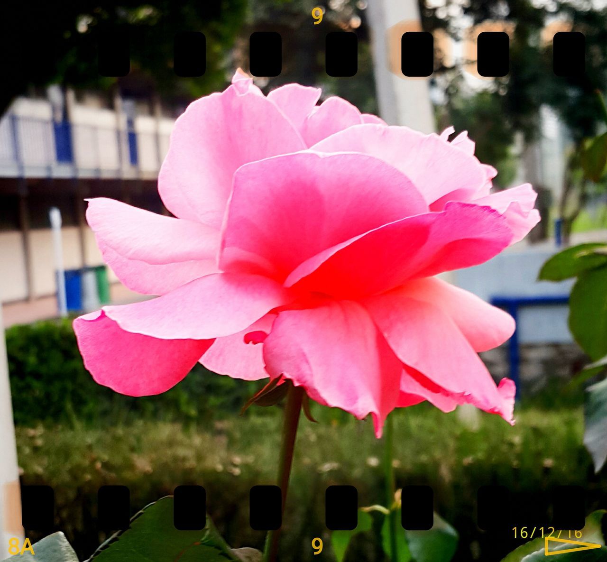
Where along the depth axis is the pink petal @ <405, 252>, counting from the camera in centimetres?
~22.8 centimeters
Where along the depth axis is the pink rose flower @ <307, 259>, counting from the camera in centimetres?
~23.7 centimeters
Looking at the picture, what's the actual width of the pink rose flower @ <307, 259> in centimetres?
~10.1 centimeters
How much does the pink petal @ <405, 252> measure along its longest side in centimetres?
~5.4 centimeters
